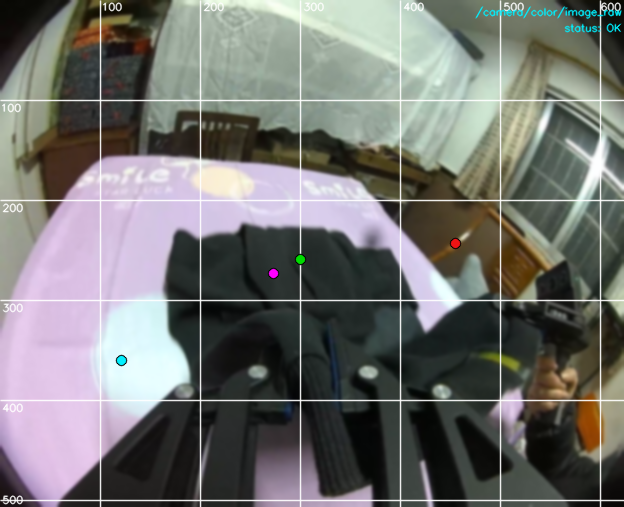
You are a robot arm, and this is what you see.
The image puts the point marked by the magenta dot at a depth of 297 mm.
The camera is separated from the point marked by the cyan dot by 175 mm.
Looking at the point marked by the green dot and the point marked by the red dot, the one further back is the point marked by the red dot.
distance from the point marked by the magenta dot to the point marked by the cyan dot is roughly 212 mm
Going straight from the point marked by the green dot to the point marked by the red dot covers 779 mm.
